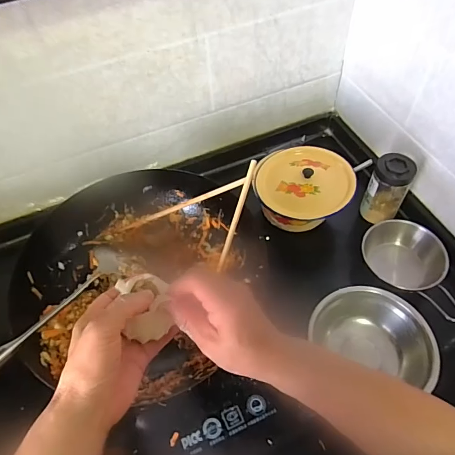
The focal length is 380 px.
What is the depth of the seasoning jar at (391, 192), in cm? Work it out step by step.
Edge pixels: (402, 154), (369, 223)
Real size ≈ 13.3 cm
Apparent size = √((402 − 369)² + (223 − 154)²) = 76 px
Distance = focal length × real size / apparent size = 380 × 13.3 / 76 = 66.5 cm
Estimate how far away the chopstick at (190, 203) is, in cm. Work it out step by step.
Edge pixels: (120, 230), (245, 180)
Real size ≈ 19.6 cm
Apparent size = √((245 − 120)² + (230 − 180)²) = 135 px
Distance = focal length × real size / apparent size = 380 × 19.6 / 135 = 55.2 cm
